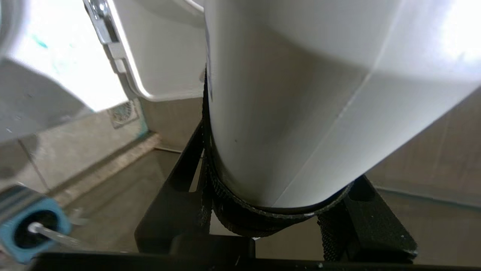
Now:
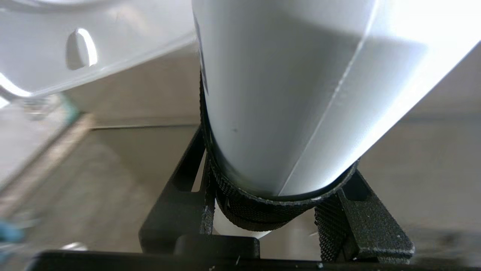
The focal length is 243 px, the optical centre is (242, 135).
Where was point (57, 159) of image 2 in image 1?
[120, 167]
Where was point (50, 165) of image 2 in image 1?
[112, 172]
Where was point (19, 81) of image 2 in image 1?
[150, 85]
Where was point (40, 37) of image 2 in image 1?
[190, 51]
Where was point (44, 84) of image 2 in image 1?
[169, 92]
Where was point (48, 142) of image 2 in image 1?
[118, 150]
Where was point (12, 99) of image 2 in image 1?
[135, 99]
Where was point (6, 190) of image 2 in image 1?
[72, 183]
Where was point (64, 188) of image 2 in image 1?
[115, 197]
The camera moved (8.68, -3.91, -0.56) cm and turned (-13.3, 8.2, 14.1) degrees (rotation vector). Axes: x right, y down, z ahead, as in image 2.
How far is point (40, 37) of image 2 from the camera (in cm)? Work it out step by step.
Same point in image 1: (190, 51)
Lens distortion: small
Without the rotation = (190, 51) rotated by (13.3, -8.2, -14.1) degrees = (114, -2)
Parallax in x = 114 - 40 = 74 px
Pixels from centre = 114 - 242 = -128 px
Depth = (focal length × move right - pixels from centre × move ahead) / parallax = (243 × 8.68 - (-128) × (-0.56)) / 74 = (2109.24 - 71.68) / 74 = 2037.56 / 74 = 27.5 cm
